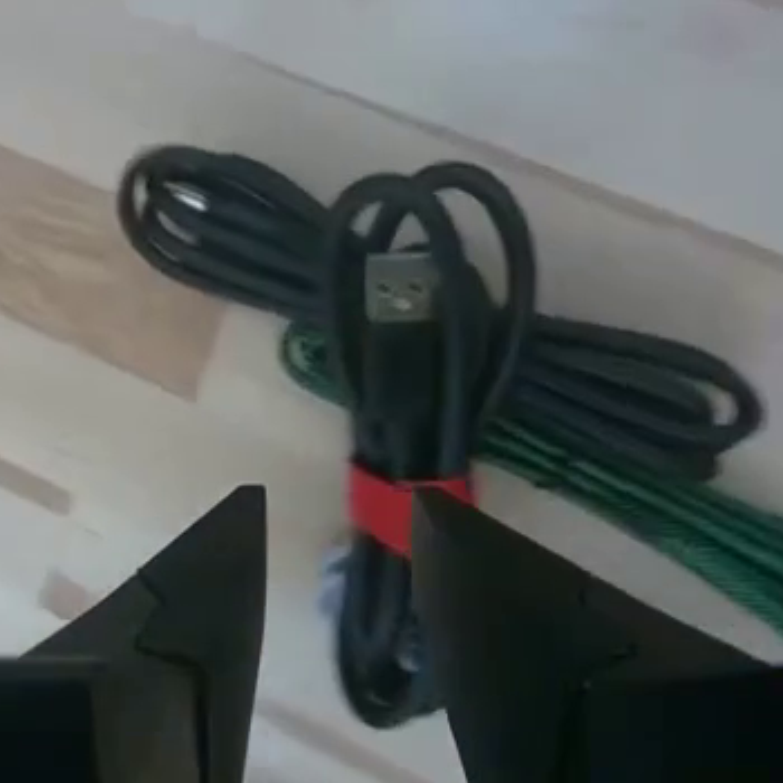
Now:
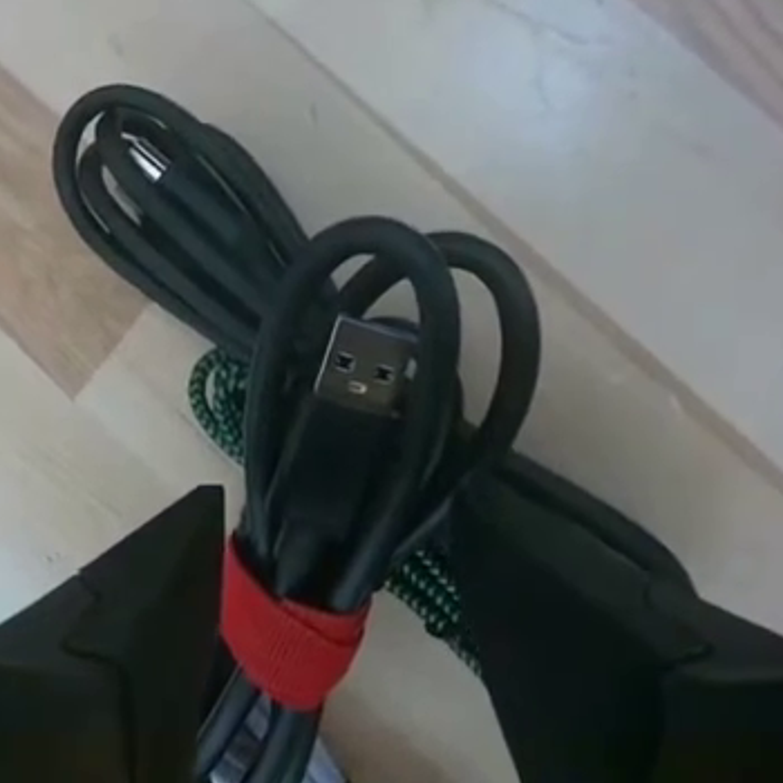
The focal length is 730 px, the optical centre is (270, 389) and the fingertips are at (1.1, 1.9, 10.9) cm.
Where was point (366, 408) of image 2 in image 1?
[416, 317]
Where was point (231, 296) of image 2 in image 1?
[287, 274]
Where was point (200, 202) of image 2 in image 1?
[239, 213]
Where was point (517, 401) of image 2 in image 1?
[525, 272]
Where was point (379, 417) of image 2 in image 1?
[427, 321]
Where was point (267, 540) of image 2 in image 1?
[375, 446]
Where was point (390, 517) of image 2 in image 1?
[459, 396]
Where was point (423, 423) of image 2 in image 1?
[458, 315]
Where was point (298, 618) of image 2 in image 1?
[418, 491]
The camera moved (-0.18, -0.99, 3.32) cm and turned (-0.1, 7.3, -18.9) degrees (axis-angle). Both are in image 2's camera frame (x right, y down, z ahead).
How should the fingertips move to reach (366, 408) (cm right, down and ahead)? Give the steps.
Same point in image 1: (416, 317)
Lens distortion: small
Without the rotation = (416, 317) rotated by (0.1, -7.3, 18.9) degrees = (338, 352)
Parallax in y = 352 − 408 = -56 px
Pixels from centre = 352 − 389 = -37 px
Depth = (focal length × move down − pixels from centre × move ahead) / parallax = (730 × (-0.99) − (-37) × 3.32) / (-56) = (-722.7 − (-122.84)) / (-56) = -599.86 / (-56) = 10.7 cm
Right of the camera = (x − centre x) × depth / focal length = (366 − 270) × 10.7 / 730 = 1.4 cm
Down from the camera = (y − centre y) × depth / focal length = (408 − 389) × 10.7 / 730 = 0.3 cm
Offset = (right, down, depth) − fingertips = (1.4, 0.3, 10.7) − (1.1, 1.9, 10.9) = (0.3, -1.6, -0.2) cm
Between the fingers? maybe
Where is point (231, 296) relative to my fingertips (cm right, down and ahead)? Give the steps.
Same point in image 1: (287, 274)
Lens distortion: small
Without the rotation = (287, 274) rotated by (0.1, -7.3, 18.9) degrees = (232, 269)
Parallax in y = 269 − 296 = -27 px
Pixels from centre = 269 − 389 = -120 px
Depth = (focal length × move down − pixels from centre × move ahead) / parallax = (730 × (-0.99) − (-120) × 3.32) / (-27) = (-722.7 − (-398.4)) / (-27) = -324.3 / (-27) = 12.0 cm
Right of the camera = (x − centre x) × depth / focal length = (231 − 270) × 12.0 / 730 = -0.6 cm
Down from the camera = (y − centre y) × depth / focal length = (296 − 389) × 12.0 / 730 = -1.5 cm
Offset = (right, down, depth) − fingertips = (-0.6, -1.5, 12.0) − (1.1, 1.9, 10.9) = (-1.7, -3.4, 1.1) cm
Between the fingers? no
